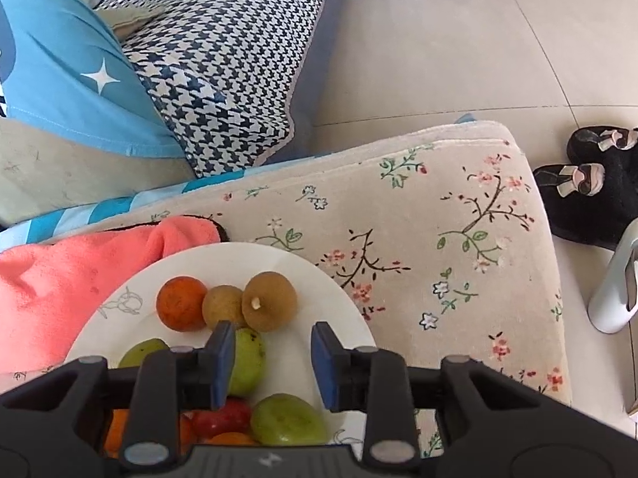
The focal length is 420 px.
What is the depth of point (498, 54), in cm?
77.7
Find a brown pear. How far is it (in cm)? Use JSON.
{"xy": [269, 302], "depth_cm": 20.6}
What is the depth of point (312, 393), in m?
0.19
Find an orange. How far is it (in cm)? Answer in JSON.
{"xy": [182, 303], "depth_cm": 23.0}
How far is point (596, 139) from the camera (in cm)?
49.0
